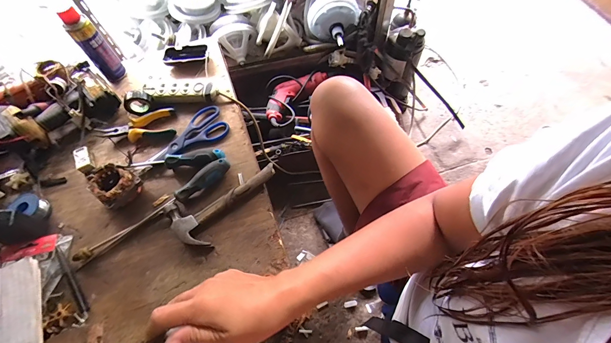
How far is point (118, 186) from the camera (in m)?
0.524
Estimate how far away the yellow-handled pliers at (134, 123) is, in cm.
62.5
